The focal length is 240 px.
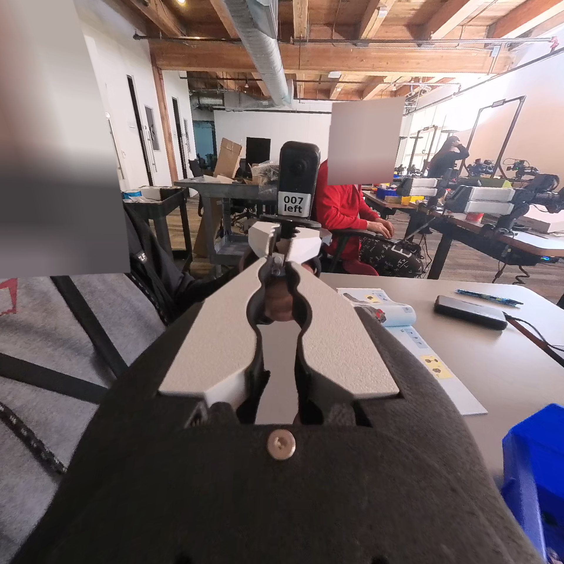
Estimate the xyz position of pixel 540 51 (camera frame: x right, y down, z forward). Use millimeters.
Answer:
(4349, -3879, 3983)

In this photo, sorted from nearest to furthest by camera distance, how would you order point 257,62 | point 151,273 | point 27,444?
1. point 27,444
2. point 151,273
3. point 257,62

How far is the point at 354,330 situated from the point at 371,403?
0.088 ft

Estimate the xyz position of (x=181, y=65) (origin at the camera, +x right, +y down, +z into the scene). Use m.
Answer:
(-2.099, -4.513, 4.923)

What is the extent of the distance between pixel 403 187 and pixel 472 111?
5097 millimetres

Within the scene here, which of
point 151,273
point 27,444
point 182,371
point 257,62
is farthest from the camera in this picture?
point 257,62

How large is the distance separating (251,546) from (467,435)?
0.053 m

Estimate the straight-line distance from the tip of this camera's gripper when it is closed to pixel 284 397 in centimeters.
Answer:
27.4

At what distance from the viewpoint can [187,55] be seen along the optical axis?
4817 millimetres

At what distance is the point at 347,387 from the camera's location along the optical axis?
0.066m

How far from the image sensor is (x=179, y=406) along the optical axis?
61mm

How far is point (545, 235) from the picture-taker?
116.2cm

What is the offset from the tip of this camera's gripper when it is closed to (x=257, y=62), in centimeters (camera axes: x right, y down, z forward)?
(-39.7, -351.3, 364.9)

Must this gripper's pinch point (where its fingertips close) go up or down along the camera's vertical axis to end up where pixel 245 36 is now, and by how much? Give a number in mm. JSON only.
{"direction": "up", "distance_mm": 3138}

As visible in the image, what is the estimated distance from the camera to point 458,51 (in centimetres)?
448.0

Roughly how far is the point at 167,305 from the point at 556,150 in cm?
570.2

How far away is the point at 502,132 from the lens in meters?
3.602

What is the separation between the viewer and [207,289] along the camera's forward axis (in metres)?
0.420

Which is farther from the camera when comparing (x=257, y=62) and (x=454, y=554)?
(x=257, y=62)

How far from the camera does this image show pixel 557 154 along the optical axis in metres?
3.528

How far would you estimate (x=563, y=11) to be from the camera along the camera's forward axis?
11.616 feet

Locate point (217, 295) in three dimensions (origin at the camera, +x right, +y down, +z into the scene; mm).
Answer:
(-27, 6, 100)

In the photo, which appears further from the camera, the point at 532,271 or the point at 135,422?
the point at 532,271

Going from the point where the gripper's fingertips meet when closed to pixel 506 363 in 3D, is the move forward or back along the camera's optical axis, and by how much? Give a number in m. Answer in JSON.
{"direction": "forward", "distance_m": 0.271}

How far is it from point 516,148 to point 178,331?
623.9 centimetres

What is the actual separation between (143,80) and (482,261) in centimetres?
681.6

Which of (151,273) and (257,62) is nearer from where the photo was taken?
(151,273)
